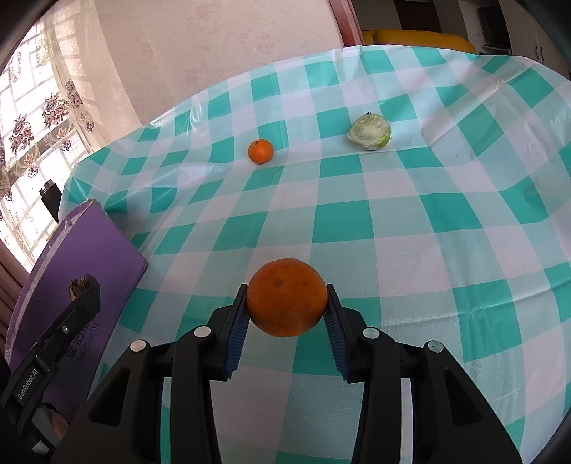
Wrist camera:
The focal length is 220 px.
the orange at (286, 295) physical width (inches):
1.5
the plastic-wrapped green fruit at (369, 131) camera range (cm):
27.2
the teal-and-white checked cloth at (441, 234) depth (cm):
16.0
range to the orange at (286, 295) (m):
0.097
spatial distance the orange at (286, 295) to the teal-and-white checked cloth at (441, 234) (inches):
6.0
